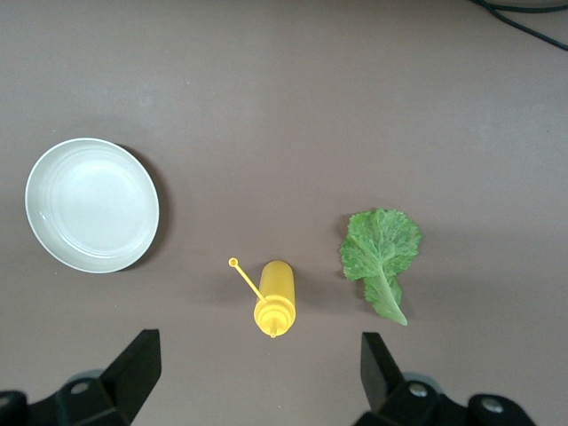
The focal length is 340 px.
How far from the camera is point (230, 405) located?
0.573m

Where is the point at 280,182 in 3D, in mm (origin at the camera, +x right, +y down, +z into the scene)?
(-9, -47, 506)

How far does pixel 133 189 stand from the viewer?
510mm

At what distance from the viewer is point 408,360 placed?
545mm

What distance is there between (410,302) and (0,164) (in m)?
0.663

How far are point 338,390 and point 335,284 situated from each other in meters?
0.185

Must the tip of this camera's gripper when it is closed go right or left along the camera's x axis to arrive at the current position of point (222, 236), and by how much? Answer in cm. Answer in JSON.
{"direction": "left", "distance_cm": 8.7}

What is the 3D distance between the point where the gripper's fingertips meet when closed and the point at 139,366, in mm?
57

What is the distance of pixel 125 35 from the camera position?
0.481 m

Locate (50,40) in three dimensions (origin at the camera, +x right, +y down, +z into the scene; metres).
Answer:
(-0.338, -0.249, 0.487)

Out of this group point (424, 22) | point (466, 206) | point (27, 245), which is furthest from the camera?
point (27, 245)

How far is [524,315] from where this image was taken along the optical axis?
20.62 inches

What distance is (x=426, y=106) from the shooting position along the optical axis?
1.572ft

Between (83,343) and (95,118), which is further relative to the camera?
(83,343)

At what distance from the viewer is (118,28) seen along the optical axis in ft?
1.574

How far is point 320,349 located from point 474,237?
29.2 centimetres

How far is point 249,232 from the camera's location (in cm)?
52.1

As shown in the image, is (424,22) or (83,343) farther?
(83,343)

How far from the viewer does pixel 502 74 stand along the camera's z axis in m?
0.468

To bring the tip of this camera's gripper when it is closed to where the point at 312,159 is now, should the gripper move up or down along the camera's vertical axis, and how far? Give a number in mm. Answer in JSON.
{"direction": "up", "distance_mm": 140}

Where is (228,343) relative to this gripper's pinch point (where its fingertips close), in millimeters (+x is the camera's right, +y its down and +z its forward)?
(-82, 148, 390)

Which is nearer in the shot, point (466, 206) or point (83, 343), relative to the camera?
point (466, 206)

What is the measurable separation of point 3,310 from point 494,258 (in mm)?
786

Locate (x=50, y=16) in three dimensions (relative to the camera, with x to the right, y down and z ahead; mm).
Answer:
(-334, -280, 481)

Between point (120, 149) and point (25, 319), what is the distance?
33.8 centimetres

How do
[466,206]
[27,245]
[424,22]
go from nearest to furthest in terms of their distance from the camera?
[424,22], [466,206], [27,245]

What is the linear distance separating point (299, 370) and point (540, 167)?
0.475 metres
